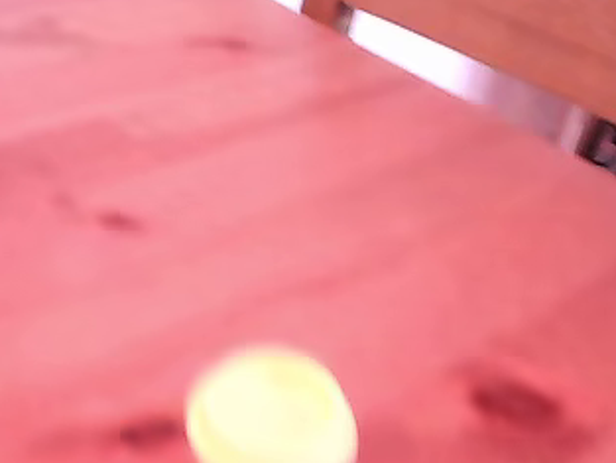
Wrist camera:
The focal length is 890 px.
Operator: The spot at (142, 34) and the spot at (182, 201): distance? Answer in centimeters.
Robot: 14.5
Operator: The spot at (471, 152) and the spot at (601, 101): distance? Answer in centimeters.
Robot: 13.8
Operator: The spot at (613, 355) and the spot at (286, 162): distance? Answer in centimeters.
Robot: 14.2
Operator: In this picture, how far from the camera is the spot at (471, 152)? Answer in centimeters.
Robot: 38.7
Operator: Is the distance from the camera to the spot at (142, 34) greater than the distance to the spot at (182, 201)? Answer yes or no.
Robot: yes
